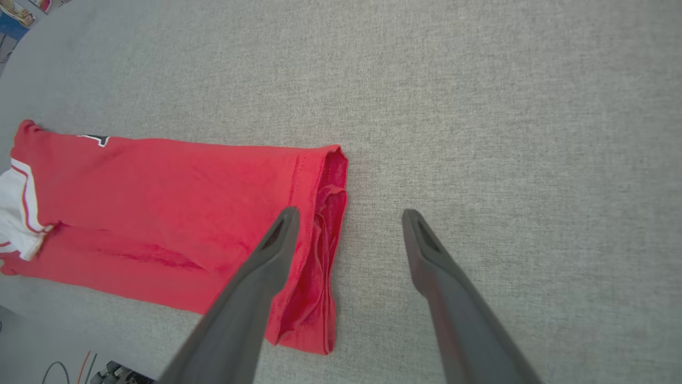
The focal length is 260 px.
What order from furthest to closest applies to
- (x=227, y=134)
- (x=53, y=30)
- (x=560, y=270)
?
(x=53, y=30)
(x=227, y=134)
(x=560, y=270)

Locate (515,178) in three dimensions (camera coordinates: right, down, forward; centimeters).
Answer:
(9.3, -0.7, 13.7)

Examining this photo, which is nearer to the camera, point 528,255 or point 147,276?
point 528,255

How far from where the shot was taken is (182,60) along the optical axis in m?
0.232

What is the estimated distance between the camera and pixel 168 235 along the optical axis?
19.1cm

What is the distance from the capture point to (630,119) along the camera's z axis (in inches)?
4.91

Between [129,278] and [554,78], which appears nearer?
[554,78]

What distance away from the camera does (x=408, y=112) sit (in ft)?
0.522

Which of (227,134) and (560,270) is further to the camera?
(227,134)

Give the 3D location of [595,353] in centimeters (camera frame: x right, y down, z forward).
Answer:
(12.4, 7.8, 11.8)

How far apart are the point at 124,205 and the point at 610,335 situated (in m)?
0.322

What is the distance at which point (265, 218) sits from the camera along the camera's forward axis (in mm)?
164

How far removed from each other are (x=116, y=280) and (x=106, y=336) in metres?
0.074

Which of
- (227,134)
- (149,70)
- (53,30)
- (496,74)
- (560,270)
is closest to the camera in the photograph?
(560,270)

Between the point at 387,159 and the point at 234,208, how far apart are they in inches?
4.12

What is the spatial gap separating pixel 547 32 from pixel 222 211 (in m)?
0.226

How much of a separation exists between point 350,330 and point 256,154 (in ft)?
0.413

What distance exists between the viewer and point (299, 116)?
0.183 m

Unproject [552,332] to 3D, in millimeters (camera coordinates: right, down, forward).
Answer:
(106, 70, 125)

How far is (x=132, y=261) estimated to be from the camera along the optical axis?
209 mm

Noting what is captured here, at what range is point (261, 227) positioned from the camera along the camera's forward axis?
0.540 feet

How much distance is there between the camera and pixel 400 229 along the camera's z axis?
15.2 centimetres

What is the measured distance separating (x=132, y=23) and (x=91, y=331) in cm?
32.1
